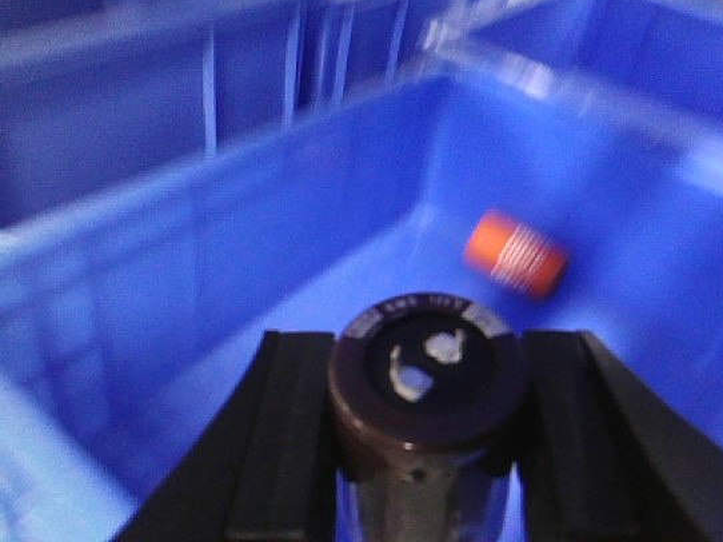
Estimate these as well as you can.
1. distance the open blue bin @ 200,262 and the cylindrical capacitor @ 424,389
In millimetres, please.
Around 334 mm.
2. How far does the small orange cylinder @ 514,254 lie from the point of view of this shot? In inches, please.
Around 21.1 in.
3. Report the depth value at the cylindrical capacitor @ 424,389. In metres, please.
Around 0.094 m.
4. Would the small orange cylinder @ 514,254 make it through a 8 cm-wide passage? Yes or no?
Yes.
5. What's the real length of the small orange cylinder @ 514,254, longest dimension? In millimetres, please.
Around 81 mm.
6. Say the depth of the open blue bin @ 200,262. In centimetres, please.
Around 39.9 cm.
